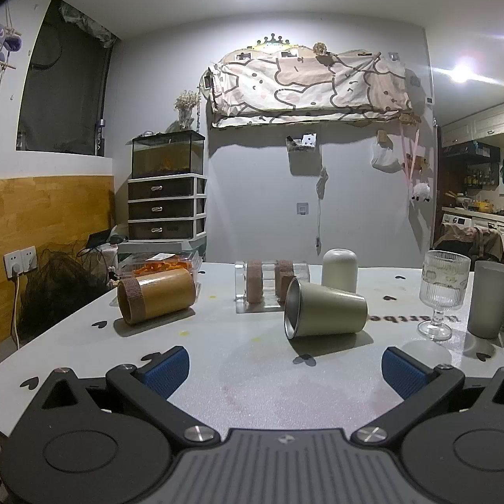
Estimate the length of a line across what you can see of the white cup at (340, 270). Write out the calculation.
True size ~ 5.9 cm
Opposite edges: (322, 269), (357, 271)
Size in the image = sqrt((357 - 322)**2 + (271 - 269)**2) = 35 px
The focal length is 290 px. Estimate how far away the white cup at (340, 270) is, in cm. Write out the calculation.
Distance = focal length * true size / size in the image = 290 * 5.9 / 35 = 48.9 cm
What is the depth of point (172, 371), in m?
0.118
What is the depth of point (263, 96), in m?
1.150
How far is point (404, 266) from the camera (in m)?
1.369
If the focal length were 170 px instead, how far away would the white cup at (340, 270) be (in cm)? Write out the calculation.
Distance = focal length * true size / size in the image = 170 * 5.9 / 35 = 28.7 cm
